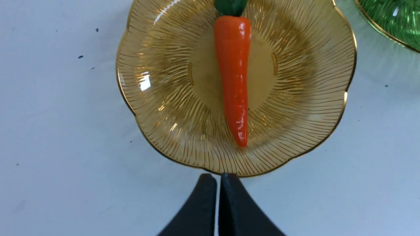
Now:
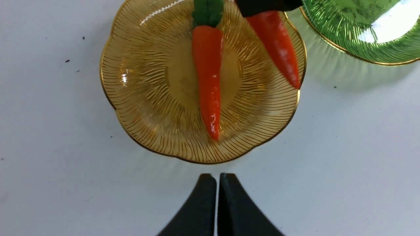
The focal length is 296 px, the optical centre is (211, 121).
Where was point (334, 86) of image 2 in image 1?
[387, 84]
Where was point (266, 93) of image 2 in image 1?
[306, 94]
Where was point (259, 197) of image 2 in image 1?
[294, 212]
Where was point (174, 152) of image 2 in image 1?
[199, 162]
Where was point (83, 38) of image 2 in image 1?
[97, 30]
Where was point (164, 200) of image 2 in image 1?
hidden
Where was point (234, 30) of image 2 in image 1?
[268, 18]
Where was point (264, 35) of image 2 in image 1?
moved
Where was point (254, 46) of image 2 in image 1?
[292, 36]
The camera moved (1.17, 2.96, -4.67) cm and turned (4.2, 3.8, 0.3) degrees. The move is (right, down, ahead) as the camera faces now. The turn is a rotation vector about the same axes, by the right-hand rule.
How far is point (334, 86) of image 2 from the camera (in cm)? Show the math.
In image 1: (387, 84)
Lens distortion: small
With the camera's turn undone = (387, 84) rotated by (-4.2, -3.8, -0.3) degrees = (360, 106)
Parallax in x = 360 - 334 = 26 px
Pixels from centre = 360 - 211 = 149 px
Depth = (focal length * move right - pixels from centre * move ahead) / parallax = (296 * 1.17 - 149 * (-4.67)) / 26 = (346.32 - (-695.83)) / 26 = 1042.15 / 26 = 40.1 cm
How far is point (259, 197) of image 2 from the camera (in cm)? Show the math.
In image 1: (294, 212)
Lens distortion: small
With the camera's turn undone = (294, 212) rotated by (-4.2, -3.8, -0.3) degrees = (276, 234)
Parallax in y = 234 - 197 = 37 px
Pixels from centre = 234 - 121 = 113 px
Depth = (focal length * move down - pixels from centre * move ahead) / parallax = (296 * 2.96 - 113 * (-4.67)) / 37 = (876.16 - (-527.71)) / 37 = 1403.87 / 37 = 37.9 cm
